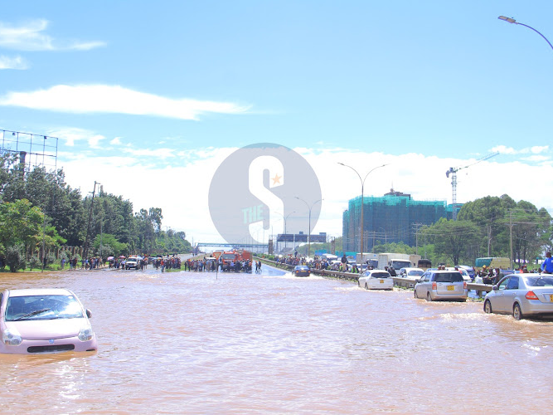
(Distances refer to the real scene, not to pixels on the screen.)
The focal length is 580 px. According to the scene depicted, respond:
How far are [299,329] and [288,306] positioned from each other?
7.91 meters

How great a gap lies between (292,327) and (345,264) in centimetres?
4691

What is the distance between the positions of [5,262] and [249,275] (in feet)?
82.8

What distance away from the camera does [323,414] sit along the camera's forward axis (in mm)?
7542

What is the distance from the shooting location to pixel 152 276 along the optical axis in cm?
5456

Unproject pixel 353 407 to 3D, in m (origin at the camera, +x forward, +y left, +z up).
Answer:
(7.88, -1.06, -2.75)

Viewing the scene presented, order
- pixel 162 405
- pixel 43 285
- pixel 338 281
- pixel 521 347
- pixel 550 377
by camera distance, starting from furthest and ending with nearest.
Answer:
1. pixel 338 281
2. pixel 43 285
3. pixel 521 347
4. pixel 550 377
5. pixel 162 405

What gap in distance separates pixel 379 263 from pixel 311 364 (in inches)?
2270

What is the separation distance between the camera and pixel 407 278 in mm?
40738

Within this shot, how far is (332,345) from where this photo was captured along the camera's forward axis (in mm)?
13520

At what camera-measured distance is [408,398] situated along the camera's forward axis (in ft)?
27.5

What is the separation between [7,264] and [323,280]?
102 ft

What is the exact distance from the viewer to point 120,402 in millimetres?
8089

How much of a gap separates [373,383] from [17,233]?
5781 centimetres

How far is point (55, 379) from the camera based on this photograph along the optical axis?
374 inches

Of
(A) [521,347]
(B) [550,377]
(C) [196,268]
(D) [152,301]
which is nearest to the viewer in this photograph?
(B) [550,377]

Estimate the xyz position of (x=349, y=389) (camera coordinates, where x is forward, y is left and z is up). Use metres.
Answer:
(8.99, -1.14, -2.85)

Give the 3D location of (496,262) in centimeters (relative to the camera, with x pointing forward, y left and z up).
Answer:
(6342, -2436, -612)

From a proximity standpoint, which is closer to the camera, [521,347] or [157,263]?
[521,347]

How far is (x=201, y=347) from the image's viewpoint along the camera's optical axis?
13.2m

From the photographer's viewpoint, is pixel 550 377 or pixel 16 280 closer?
pixel 550 377

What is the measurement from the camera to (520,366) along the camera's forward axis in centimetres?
1081
